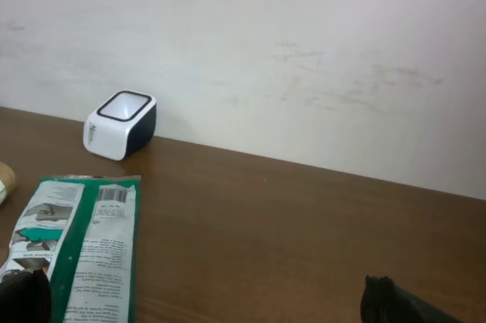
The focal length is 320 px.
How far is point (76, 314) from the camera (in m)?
0.260
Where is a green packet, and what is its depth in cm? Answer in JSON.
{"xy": [74, 236], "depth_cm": 33.5}
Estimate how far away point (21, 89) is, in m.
0.690
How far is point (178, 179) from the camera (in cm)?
51.0
